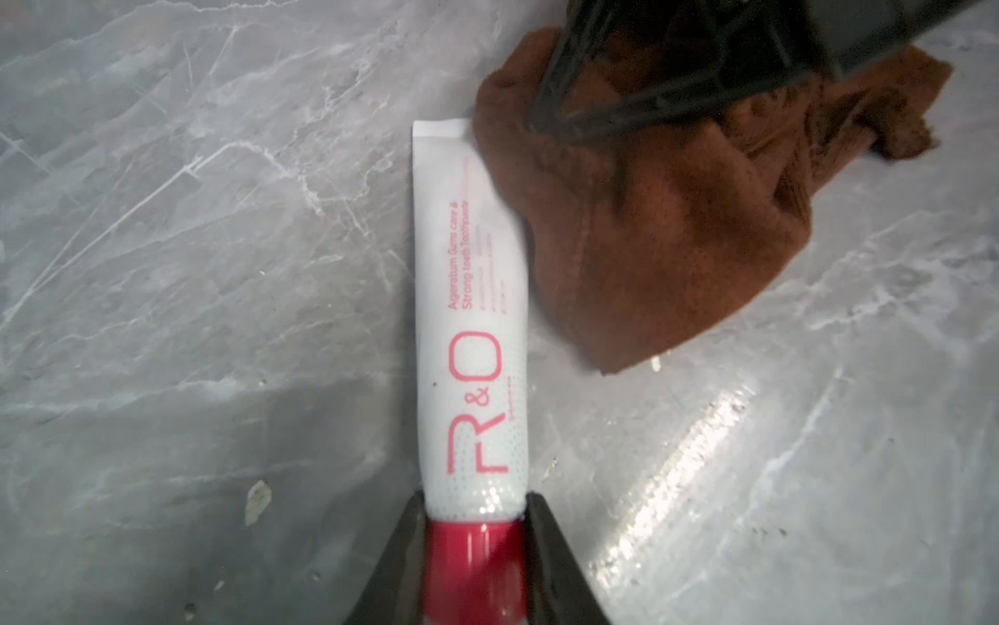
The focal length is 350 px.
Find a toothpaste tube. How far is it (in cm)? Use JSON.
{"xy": [470, 235], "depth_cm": 12.6}
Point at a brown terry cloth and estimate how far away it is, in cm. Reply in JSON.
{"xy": [667, 215], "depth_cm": 11.2}
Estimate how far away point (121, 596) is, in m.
0.116
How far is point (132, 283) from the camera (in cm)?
14.5
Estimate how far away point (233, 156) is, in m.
0.157
